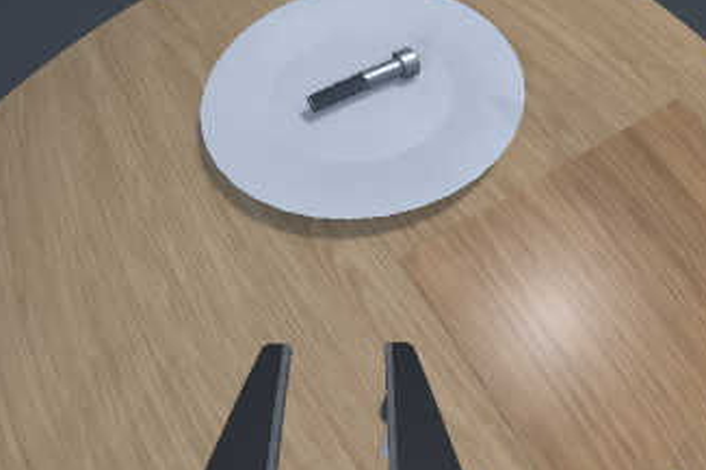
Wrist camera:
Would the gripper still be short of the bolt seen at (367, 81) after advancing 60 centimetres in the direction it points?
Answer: Nope.
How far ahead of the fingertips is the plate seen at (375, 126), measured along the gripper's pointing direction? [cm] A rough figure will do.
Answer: The plate seen at (375, 126) is 24 centimetres ahead.
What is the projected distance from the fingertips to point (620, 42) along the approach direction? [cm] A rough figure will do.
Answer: Approx. 33 centimetres.
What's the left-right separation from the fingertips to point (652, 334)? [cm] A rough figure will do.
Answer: Roughly 20 centimetres right.
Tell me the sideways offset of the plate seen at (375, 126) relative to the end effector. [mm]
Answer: 16 millimetres right, more or less.
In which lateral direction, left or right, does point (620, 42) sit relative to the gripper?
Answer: That's right.
